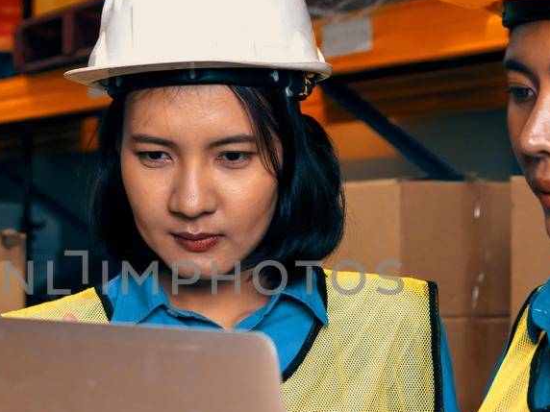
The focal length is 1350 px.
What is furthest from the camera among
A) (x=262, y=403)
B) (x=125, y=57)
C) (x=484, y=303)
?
(x=484, y=303)

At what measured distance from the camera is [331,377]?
167 cm

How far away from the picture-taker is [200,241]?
1638 millimetres

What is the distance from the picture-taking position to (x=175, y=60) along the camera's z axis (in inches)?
64.1

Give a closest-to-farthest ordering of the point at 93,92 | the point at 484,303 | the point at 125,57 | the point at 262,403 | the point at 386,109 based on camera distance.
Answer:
the point at 262,403
the point at 125,57
the point at 484,303
the point at 93,92
the point at 386,109

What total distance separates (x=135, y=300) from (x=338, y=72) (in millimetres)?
1564

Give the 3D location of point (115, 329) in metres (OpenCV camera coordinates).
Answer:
(-0.12, 0.09, 0.99)

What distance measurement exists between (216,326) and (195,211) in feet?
0.64

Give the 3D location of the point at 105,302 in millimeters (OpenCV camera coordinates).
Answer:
(-223, 126, 1765)

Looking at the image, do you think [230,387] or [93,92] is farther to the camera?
[93,92]

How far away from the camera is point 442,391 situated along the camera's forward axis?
1.72 metres

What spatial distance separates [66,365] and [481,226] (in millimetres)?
2106

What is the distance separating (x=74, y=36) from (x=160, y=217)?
229cm

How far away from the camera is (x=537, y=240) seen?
108 inches

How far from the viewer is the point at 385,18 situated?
9.64 feet

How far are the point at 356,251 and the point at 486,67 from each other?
1.26 meters

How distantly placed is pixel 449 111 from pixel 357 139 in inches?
18.2

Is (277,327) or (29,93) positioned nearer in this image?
(277,327)

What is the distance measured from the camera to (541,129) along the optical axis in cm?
133

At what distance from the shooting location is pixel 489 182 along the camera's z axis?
3.07m

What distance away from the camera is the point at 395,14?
115 inches

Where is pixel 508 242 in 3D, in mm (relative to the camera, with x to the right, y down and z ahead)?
(526, 84, 3105)
